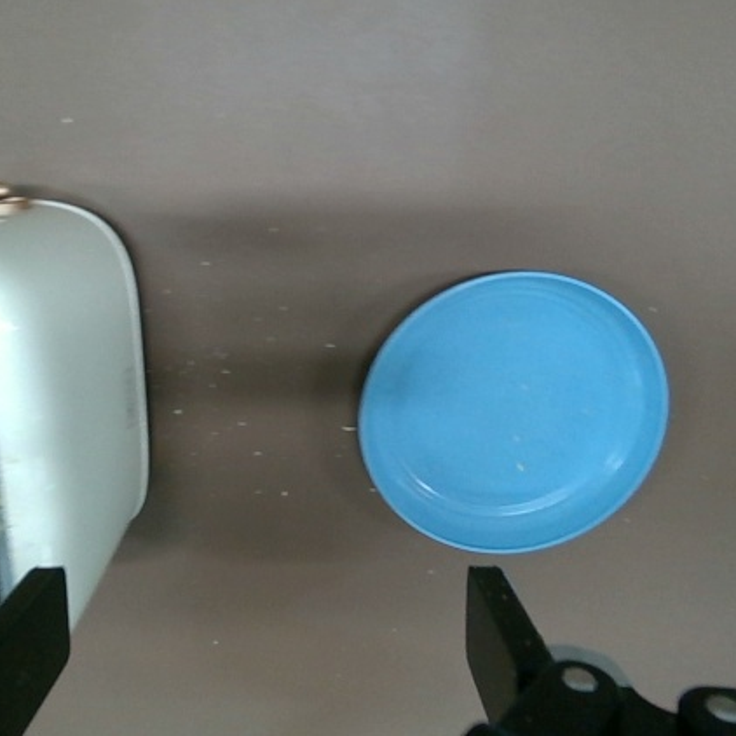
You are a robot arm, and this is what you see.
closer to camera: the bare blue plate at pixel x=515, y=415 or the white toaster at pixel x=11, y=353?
Looks like the white toaster.
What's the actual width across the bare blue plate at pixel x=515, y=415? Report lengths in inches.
My estimate is 7.9 in.
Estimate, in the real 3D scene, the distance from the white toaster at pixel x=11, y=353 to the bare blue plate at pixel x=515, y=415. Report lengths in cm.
That's roughly 31.7 cm.
